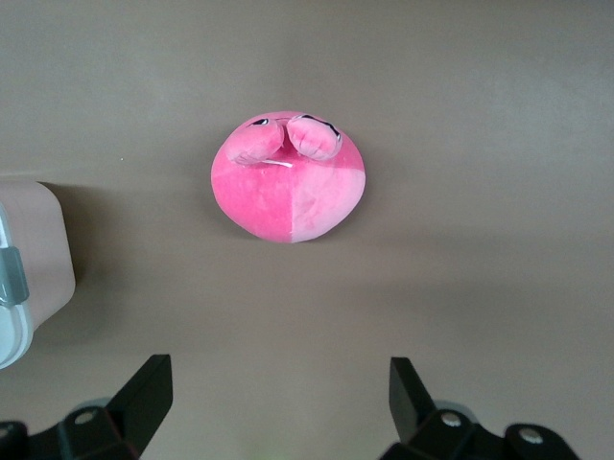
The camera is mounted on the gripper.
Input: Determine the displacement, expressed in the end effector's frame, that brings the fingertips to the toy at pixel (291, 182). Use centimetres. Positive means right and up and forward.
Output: -0.6, 8.4, 23.9
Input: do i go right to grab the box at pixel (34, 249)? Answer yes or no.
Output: No
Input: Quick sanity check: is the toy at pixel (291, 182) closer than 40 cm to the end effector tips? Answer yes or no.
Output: Yes
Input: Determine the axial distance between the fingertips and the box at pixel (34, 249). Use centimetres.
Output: 26.5
